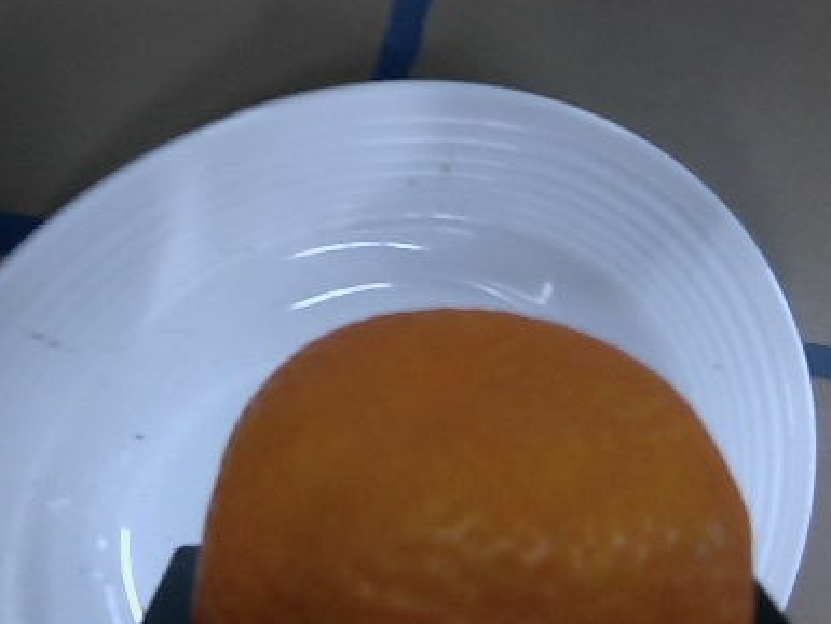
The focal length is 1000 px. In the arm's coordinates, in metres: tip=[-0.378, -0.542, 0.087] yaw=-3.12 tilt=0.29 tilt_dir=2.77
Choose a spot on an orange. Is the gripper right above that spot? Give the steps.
Orange: pixel (478, 536)
Going straight down, the gripper lands at: (316, 384)
Error right in the picture ~ -0.007 m (measured in the arm's xy plane; from this camera angle, the point appears right of the landing spot)
Error up in the picture ~ 0.029 m (measured in the arm's xy plane; from this camera angle, the point appears below the landing spot)
Picture right, in the arm's axes = (cos(yaw), sin(yaw)) = (cos(-3.12), sin(-3.12)) = (-1.000, -0.022)
Picture up, in the arm's axes = (-sin(yaw), cos(yaw)) = (0.022, -1.000)
Move = error right * picture right + error up * picture up = -0.007 * (-1.000, -0.022) + 0.029 * (0.022, -1.000) = (0.008, -0.029) m
Target = tip + move = (-0.378, -0.542) + (0.008, -0.029) = (-0.370, -0.571) m
Distance to move = sqrt(0.008**2 + (-0.029)**2) = 0.030 m
Lined up (within 0.02 m)? 0.030 >= 0.02, so no
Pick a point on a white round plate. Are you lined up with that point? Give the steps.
White round plate: pixel (46, 467)
Going straight down, the gripper lands at: (316, 384)
Error right in the picture ~ -0.063 m
Error up in the picture ~ 0.000 m
Picture right, in the arm's axes = (cos(yaw), sin(yaw)) = (cos(-3.12), sin(-3.12)) = (-1.000, -0.022)
Picture up, in the arm's axes = (-sin(yaw), cos(yaw)) = (0.022, -1.000)
Move = error right * picture right + error up * picture up = -0.063 * (-1.000, -0.022) + 0.000 * (0.022, -1.000) = (0.063, 0.001) m
Target = tip + move = (-0.378, -0.542) + (0.063, 0.001) = (-0.315, -0.541) m
Distance to move = sqrt(0.063**2 + 0.001**2) = 0.063 m
Lined up (within 0.02 m)? 0.063 >= 0.02, so no
